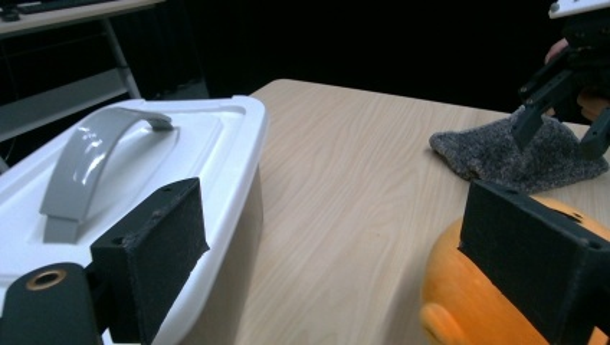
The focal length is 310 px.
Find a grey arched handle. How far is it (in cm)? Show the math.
Location: (102, 128)
Edges: (46, 219), (139, 111)
Size in pixels = sqrt((139 - 46)^2 + (219 - 111)^2) = 143 px
Physical size ≈ 8.2 cm
Depth = focal length * physical size / size in pixels = 310 * 8.2 / 143 = 17.8 cm
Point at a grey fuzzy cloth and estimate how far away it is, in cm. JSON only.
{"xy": [479, 153], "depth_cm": 38.9}
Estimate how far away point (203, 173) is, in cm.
20.7
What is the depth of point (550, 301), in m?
0.068
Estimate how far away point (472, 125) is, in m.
0.484
